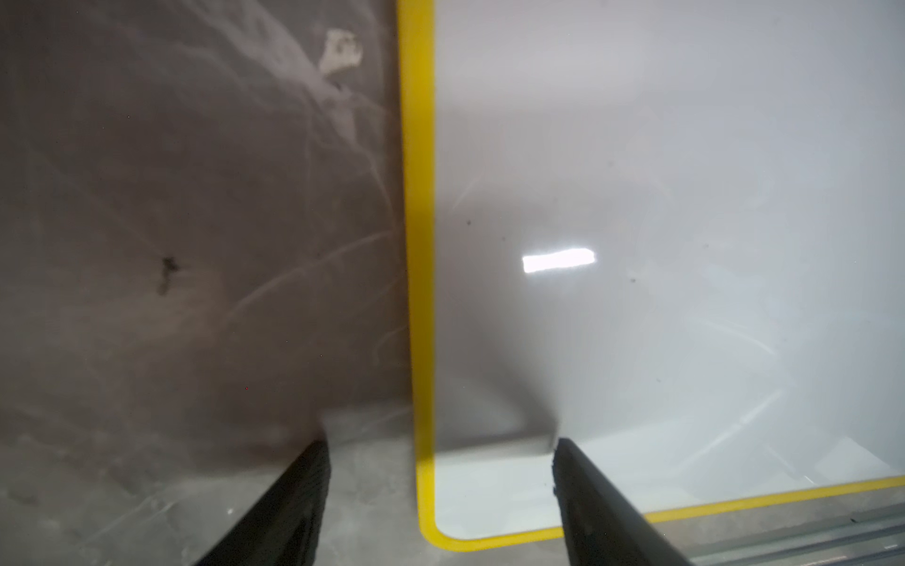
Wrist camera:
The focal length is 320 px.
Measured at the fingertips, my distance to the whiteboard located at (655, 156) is 9 centimetres.
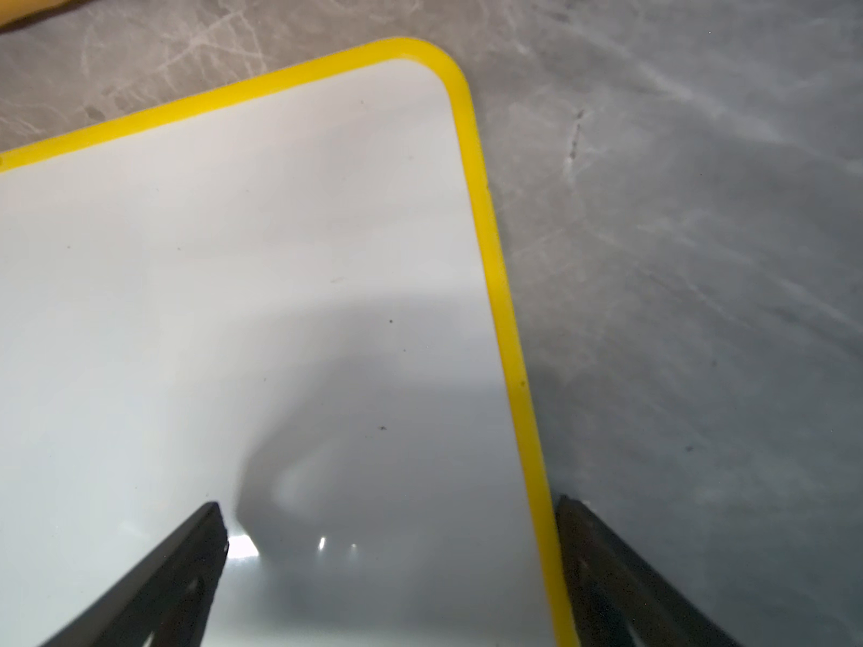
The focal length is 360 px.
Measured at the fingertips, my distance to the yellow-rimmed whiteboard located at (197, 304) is 8 centimetres.
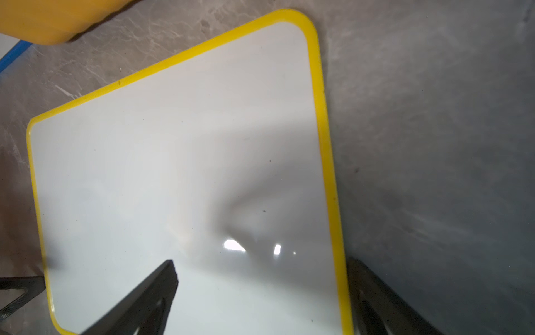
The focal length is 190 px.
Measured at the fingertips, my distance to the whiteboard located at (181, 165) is 8 centimetres.
